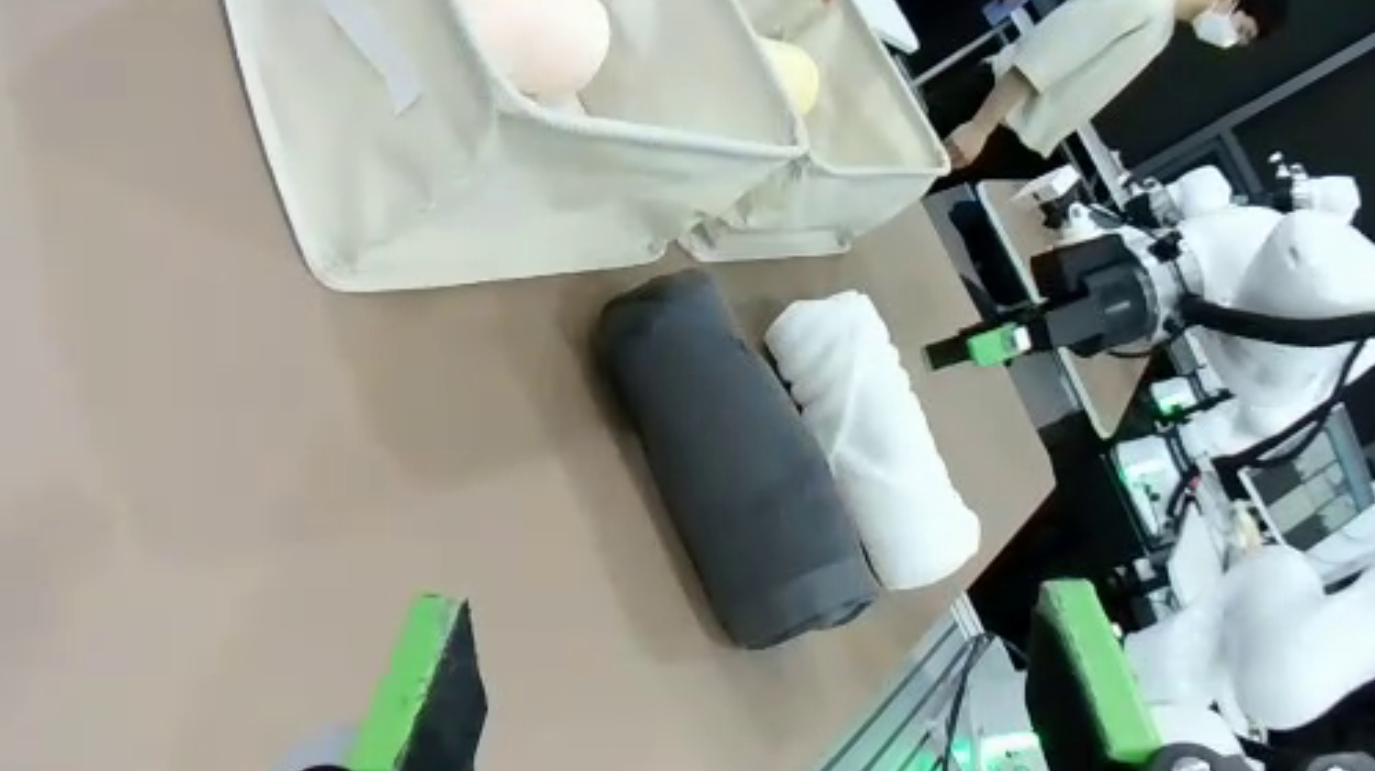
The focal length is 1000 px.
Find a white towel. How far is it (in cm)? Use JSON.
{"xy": [833, 348], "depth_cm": 66.7}
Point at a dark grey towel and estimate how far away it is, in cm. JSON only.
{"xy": [739, 472], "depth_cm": 50.7}
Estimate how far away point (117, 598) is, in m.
0.281
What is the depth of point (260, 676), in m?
0.312
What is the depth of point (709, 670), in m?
0.508
